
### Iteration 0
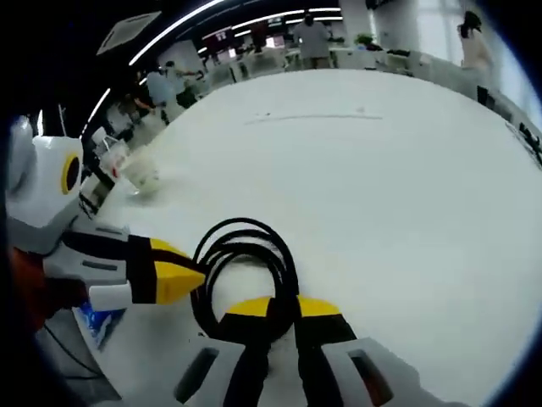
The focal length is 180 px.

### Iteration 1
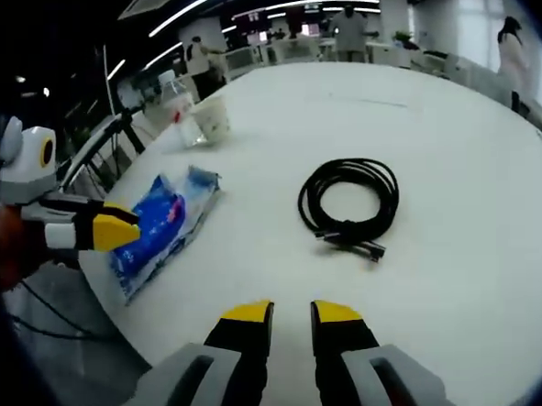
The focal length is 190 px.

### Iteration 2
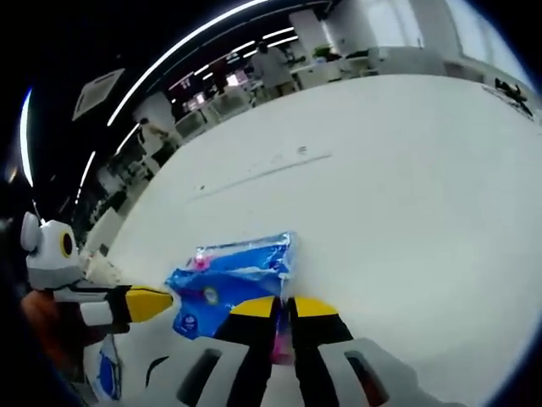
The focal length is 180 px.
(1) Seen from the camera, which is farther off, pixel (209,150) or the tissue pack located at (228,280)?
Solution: pixel (209,150)
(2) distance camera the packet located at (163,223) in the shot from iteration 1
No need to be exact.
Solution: approximately 23 centimeters
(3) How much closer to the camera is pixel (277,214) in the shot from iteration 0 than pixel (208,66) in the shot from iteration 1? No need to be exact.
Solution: 240 centimeters
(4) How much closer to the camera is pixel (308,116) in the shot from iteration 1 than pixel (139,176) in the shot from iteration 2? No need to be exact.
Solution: 296 centimeters
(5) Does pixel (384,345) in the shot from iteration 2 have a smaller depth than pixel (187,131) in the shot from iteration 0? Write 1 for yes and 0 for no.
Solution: 1
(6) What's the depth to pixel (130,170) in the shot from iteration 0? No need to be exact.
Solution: approximately 22 centimeters
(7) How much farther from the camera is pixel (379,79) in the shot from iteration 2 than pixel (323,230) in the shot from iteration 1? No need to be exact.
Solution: 30 centimeters
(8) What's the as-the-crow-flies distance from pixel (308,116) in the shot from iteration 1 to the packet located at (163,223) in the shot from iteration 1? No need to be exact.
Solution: approximately 32 centimeters
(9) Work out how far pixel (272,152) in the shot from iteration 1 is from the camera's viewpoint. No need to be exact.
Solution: approximately 29 centimeters
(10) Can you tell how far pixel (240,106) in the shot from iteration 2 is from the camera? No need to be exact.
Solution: approximately 207 centimeters
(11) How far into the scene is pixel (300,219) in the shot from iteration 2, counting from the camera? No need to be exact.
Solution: approximately 19 centimeters
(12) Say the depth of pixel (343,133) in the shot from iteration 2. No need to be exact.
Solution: approximately 27 centimeters
